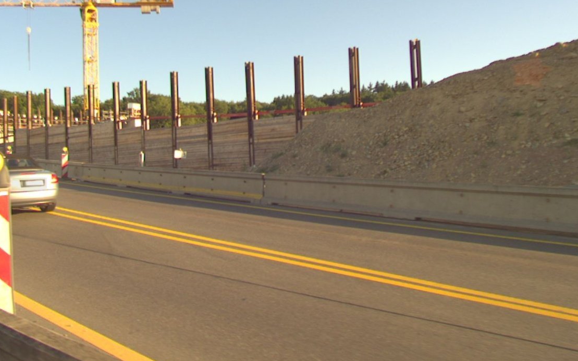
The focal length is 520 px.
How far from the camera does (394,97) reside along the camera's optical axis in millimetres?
20198

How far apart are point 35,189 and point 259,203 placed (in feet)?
19.1

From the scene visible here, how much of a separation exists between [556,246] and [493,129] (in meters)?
8.17

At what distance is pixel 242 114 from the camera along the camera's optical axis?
28.9 meters

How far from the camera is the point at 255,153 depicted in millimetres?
28111

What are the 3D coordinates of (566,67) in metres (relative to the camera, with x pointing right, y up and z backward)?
(8.52, 3.41, -16.79)

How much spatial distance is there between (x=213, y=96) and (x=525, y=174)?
1999cm

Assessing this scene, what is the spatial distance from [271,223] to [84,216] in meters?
4.33

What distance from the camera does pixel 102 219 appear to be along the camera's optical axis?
10990mm

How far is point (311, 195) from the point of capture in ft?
42.0

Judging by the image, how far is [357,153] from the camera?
17.9m

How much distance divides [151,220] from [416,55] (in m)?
16.0

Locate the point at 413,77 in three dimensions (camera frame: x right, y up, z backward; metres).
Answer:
(5.35, 4.37, -23.00)

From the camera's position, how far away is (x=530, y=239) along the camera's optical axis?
890cm

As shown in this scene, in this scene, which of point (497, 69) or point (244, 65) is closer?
point (497, 69)

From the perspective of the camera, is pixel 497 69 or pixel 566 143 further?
pixel 497 69

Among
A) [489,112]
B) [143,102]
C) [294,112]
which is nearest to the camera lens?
[489,112]

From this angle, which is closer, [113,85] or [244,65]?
[244,65]

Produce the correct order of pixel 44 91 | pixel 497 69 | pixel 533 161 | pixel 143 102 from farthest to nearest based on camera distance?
pixel 44 91 → pixel 143 102 → pixel 497 69 → pixel 533 161

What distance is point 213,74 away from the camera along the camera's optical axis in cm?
3028

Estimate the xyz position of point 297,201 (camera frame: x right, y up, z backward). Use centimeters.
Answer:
(19, -50, -1307)

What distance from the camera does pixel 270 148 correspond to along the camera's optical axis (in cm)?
2755

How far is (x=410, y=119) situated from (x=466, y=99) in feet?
6.13
